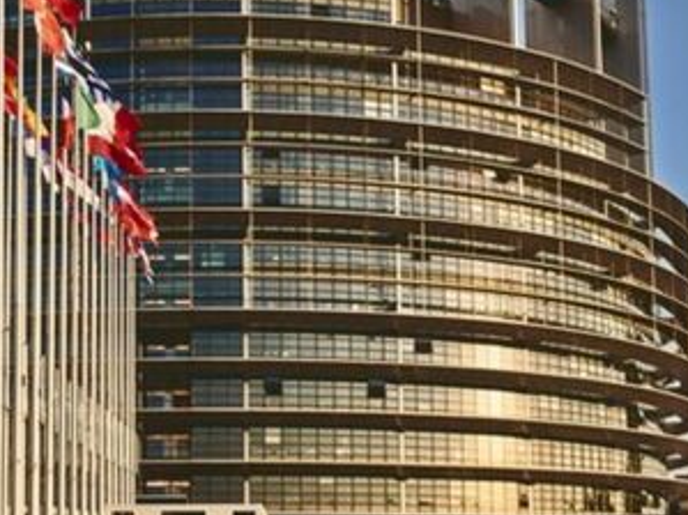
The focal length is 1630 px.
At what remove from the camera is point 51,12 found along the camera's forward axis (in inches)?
1980

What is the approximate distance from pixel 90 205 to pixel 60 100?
5639 millimetres

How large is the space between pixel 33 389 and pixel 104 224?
2144cm

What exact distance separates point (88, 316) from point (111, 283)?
23.5 ft

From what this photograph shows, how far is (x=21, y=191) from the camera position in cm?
5032

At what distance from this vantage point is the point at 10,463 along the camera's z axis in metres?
49.4

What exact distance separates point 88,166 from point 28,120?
1467 cm

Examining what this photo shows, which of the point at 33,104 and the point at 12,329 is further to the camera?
the point at 33,104

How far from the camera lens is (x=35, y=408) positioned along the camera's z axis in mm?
52193

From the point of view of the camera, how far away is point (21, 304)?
49.1 metres

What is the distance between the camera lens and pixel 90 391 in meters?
75.8

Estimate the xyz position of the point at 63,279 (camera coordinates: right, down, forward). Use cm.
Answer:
(-1139, 89, 6568)

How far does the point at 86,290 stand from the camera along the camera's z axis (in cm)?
6705

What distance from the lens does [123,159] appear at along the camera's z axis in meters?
65.4

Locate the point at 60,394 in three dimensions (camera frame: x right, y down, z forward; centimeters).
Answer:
(-1098, 531, 6292)

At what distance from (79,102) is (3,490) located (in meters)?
15.5

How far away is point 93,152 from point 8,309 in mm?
11880

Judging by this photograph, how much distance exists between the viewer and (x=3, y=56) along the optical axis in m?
47.9

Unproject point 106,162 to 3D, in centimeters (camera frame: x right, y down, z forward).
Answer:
(-973, -392, 6644)
